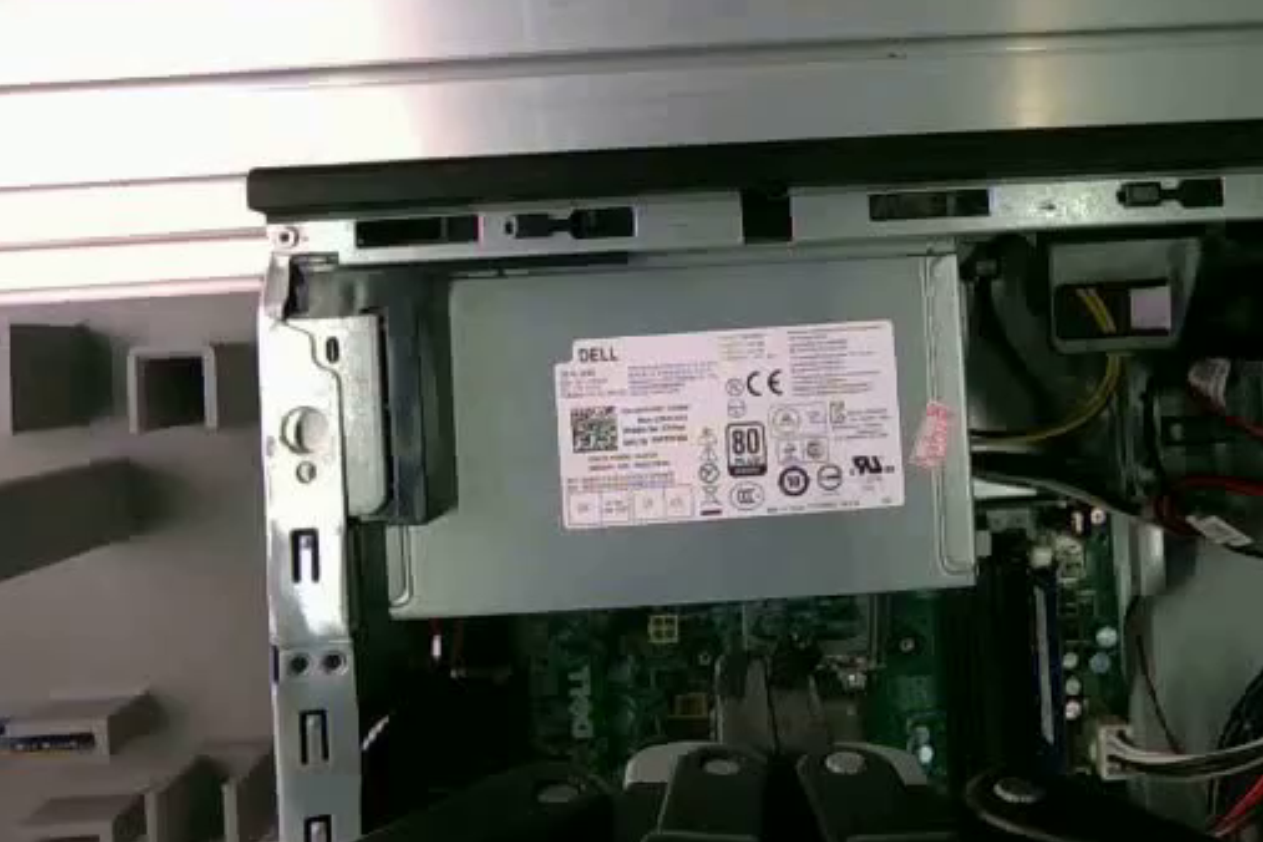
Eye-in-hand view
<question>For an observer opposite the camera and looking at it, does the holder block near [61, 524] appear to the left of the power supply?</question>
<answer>No.</answer>
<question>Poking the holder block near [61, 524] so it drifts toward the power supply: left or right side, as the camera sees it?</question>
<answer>Left.</answer>
